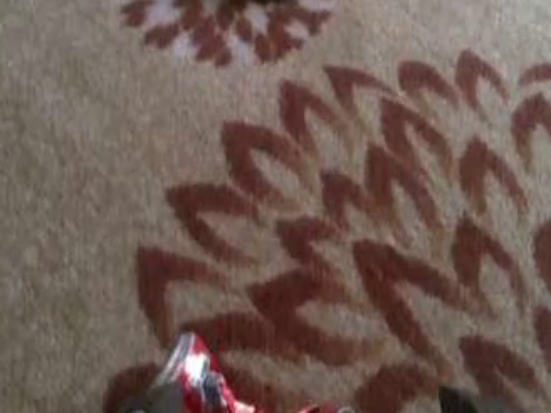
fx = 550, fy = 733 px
**Question:** Depth of pixel (210, 26) from the viewer, in inches?
**Answer:** 19.0 inches

**Question:** Based on this photo, what's the distance between pixel (224, 209) and pixel (267, 7), in inches?
**Answer:** 7.4 inches

**Question:** Relative to the camera, is pixel (267, 7) nearer than pixel (471, 339)?
**Answer:** no

**Question:** What's the depth to pixel (291, 217), in inches?
**Answer:** 15.2 inches

**Question:** How far would I have to move to get from pixel (210, 26) to pixel (291, 217) in a straight line, in inches?
**Answer:** 6.8 inches

**Question:** What's the distance from my viewpoint to pixel (325, 153), in inches?
**Answer:** 16.6 inches

**Question:** Quick check: how far is pixel (325, 153) from pixel (133, 244), in inches?
**Answer:** 6.0 inches

**Question:** Tell me the distance from the viewpoint to pixel (133, 244). Report lengths in inches.
**Answer:** 14.2 inches

